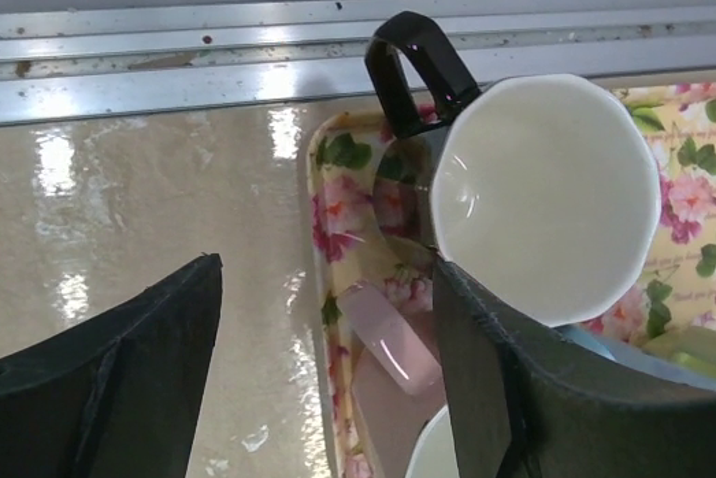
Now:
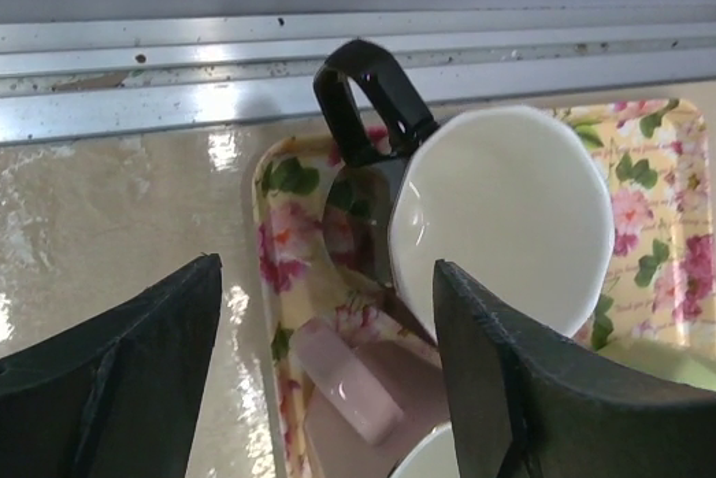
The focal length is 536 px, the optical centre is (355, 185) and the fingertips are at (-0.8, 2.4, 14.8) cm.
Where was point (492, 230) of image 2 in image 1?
[537, 204]
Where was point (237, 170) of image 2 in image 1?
[293, 144]
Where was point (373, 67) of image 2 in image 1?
[419, 37]
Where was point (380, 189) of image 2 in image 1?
[426, 160]
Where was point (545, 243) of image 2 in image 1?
[589, 214]
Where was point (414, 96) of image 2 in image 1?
[460, 66]
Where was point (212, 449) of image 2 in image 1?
[265, 406]
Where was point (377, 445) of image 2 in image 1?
[416, 399]
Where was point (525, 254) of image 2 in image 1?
[568, 225]
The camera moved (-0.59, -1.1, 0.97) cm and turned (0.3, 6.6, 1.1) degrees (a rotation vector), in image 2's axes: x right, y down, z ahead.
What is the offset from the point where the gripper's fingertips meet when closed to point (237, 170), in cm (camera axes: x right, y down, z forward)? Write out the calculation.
Match in image 1: (293, 144)
Lens distortion: small
Corrected for the turn = (293, 144) rotated by (-0.3, -6.6, -1.1) degrees = (229, 148)
Disparity in y = 148 − 170 = -22 px
Pixels from centre = 148 − 185 = -37 px
Depth = (focal length × move down − pixels from centre × move ahead) ÷ disparity = (536 × (-1.1) − (-37) × 0.97) ÷ (-22) = (-589.6 − (-35.89)) ÷ (-22) = -553.71 ÷ (-22) = 25.2 cm
Right of the camera = (x − centre x) × depth ÷ focal length = (237 − 355) × 25.2 ÷ 536 = -5.5 cm
Down from the camera = (y − centre y) × depth ÷ focal length = (170 − 185) × 25.2 ÷ 536 = -0.7 cm
From the fingertips = (right, down, depth) − fingertips = (-5.5, -0.7, 25.2) − (-0.8, 2.4, 14.8) = (-4.7, -3.1, 10.4) cm
Between the fingers? no
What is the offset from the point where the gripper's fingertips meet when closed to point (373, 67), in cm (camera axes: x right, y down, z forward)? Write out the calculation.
Match in image 1: (419, 37)
Lens distortion: small
Corrected for the turn = (419, 37) rotated by (-0.3, -6.6, -1.1) degrees = (354, 40)
Disparity in y = 40 − 67 = -27 px
Pixels from centre = 40 − 185 = -145 px
Depth = (focal length × move down − pixels from centre × move ahead) ÷ disparity = (536 × (-1.1) − (-145) × 0.97) ÷ (-27) = (-589.6 − (-140.65)) ÷ (-27) = -448.95 ÷ (-27) = 16.6 cm
Right of the camera = (x − centre x) × depth ÷ focal length = (373 − 355) × 16.6 ÷ 536 = 0.6 cm
Down from the camera = (y − centre y) × depth ÷ focal length = (67 − 185) × 16.6 ÷ 536 = -3.7 cm
From the fingertips = (right, down, depth) − fingertips = (0.6, -3.7, 16.6) − (-0.8, 2.4, 14.8) = (1.4, -6.1, 1.8) cm
Between the fingers? no
